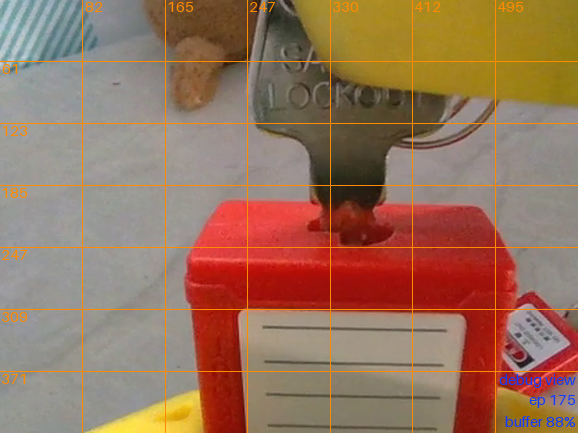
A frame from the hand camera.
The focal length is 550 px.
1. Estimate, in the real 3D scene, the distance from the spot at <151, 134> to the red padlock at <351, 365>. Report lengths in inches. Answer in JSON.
{"value_in": 15.4}
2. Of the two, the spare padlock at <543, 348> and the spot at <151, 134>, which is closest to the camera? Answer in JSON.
{"value": "spare padlock at <543, 348>"}
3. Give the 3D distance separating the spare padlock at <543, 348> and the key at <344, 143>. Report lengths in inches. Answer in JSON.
{"value_in": 8.3}
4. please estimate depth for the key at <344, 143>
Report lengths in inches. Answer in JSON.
{"value_in": 2.5}
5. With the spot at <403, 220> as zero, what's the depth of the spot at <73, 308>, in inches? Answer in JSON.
{"value_in": 9.5}
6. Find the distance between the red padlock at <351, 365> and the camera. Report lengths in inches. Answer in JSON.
{"value_in": 2.5}
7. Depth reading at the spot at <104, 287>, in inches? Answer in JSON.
{"value_in": 12.6}
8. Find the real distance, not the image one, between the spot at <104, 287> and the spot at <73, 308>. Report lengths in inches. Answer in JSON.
{"value_in": 0.8}
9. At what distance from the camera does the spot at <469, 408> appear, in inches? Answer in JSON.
{"value_in": 2.5}
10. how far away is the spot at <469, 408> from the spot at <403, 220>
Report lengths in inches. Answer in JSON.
{"value_in": 1.0}
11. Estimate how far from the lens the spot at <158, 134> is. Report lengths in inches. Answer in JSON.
{"value_in": 16.9}
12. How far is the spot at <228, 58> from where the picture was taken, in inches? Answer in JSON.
{"value_in": 18.8}
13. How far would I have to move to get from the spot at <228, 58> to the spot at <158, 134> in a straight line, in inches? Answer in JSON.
{"value_in": 3.9}
